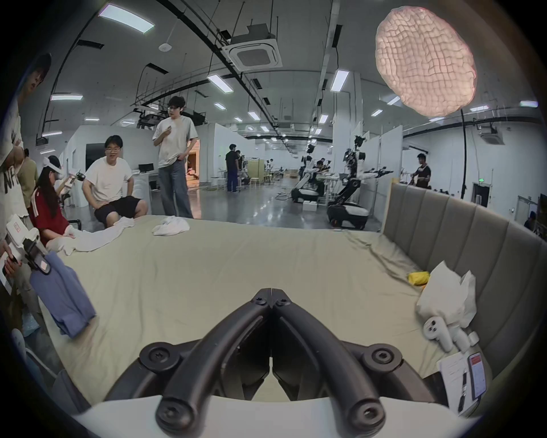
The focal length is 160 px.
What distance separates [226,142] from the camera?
673.8cm

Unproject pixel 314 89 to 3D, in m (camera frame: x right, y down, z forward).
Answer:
(1.647, -5.173, 4.949)

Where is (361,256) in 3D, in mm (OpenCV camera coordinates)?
(407, 174, 670)

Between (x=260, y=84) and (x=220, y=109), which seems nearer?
(x=260, y=84)

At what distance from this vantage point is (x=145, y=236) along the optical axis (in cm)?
75.2

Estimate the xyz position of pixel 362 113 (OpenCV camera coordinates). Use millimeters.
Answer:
(3281, -3897, 4523)

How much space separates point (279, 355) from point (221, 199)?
14.841ft

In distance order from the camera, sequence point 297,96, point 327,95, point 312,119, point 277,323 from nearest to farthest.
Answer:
point 277,323 < point 327,95 < point 297,96 < point 312,119

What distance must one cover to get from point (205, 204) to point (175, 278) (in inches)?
142.93

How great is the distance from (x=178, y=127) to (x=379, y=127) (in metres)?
7.146

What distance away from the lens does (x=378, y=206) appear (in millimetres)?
2803

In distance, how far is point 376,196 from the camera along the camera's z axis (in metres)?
2.903

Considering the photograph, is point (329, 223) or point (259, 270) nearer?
point (259, 270)

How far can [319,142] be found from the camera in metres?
6.331

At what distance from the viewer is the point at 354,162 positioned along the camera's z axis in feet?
7.296

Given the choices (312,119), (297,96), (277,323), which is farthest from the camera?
(312,119)

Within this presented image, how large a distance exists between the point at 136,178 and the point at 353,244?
2993 mm

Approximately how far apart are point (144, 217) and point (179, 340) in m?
1.263

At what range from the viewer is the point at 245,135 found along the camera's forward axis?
722.4 centimetres

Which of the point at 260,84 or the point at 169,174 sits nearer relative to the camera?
the point at 169,174

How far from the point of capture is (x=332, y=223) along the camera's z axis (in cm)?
253.2

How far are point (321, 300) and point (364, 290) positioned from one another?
165mm

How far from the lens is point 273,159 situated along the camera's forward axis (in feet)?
22.115
